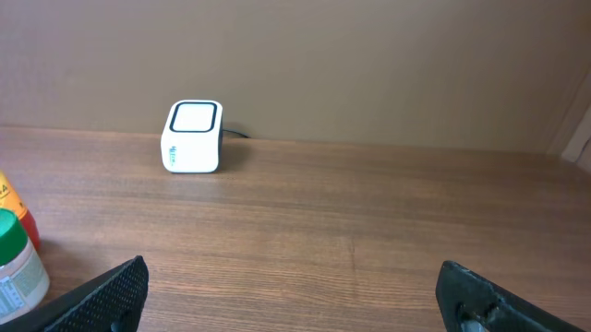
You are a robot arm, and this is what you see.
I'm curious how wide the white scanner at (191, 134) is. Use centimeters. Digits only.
9.3
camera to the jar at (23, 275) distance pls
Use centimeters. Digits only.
23.7
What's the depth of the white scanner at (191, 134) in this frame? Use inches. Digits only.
18.9
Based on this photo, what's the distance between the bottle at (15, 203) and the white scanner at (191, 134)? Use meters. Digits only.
0.235
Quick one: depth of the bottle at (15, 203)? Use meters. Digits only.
0.293
